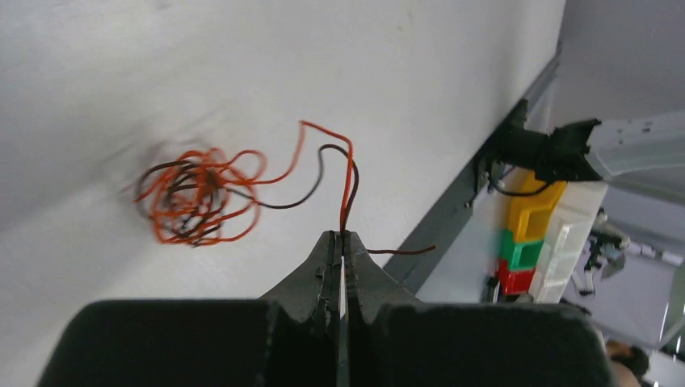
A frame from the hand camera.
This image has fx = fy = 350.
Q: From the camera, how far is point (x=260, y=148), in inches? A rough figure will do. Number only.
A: 8
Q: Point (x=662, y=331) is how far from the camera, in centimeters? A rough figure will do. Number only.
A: 321
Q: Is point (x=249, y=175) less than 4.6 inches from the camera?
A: nope
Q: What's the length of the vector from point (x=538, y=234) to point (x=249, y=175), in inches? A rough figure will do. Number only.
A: 33
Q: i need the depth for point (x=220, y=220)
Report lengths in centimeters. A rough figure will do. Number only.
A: 20
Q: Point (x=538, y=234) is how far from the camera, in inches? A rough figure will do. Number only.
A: 34
